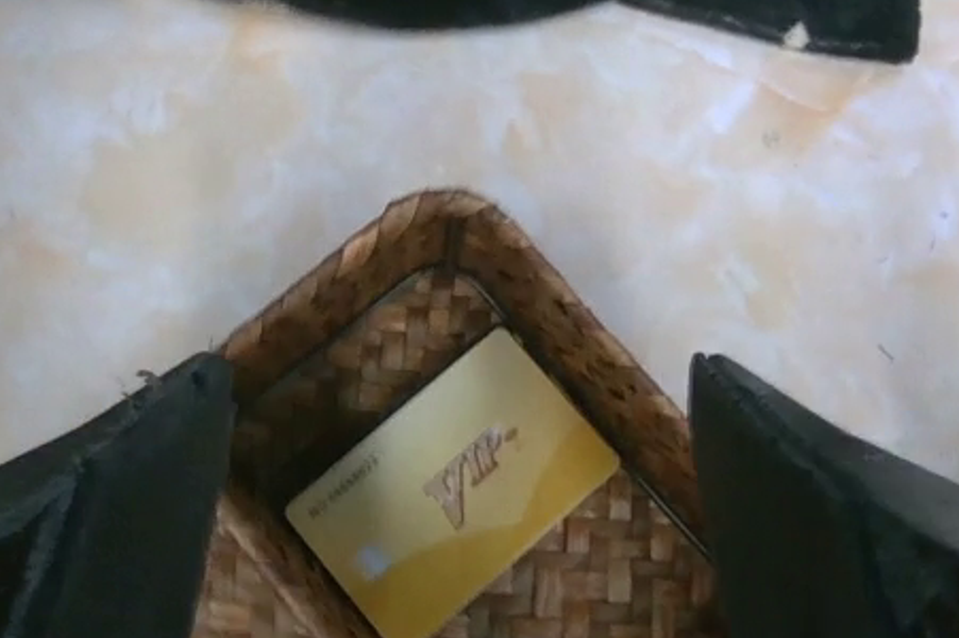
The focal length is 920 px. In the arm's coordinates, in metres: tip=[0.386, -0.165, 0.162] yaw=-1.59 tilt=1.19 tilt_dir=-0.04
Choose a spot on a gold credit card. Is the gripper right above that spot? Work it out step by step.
Gold credit card: pixel (477, 468)
Where the gripper would land: (428, 458)
Offset right in the image ≈ 0.014 m
Offset up in the image ≈ -0.003 m
Image right, in the arm's axes = (cos(yaw), sin(yaw)) = (cos(-1.59), sin(-1.59)) = (-0.019, -1.000)
Image up, in the arm's axes = (-sin(yaw), cos(yaw)) = (1.000, -0.019)
Move = offset right × image right + offset up × image up = 0.014 × (-0.019, -1.000) + (-0.003) × (1.000, -0.019) = (-0.003, -0.014) m
New position = tip + move = (0.386, -0.165) + (-0.003, -0.014) = (0.383, -0.179) m
Length of the move = √((-0.003)² + (-0.014)²) = 0.014 m
Lined up (within 0.02 m)? 0.014 < 0.02, so yes
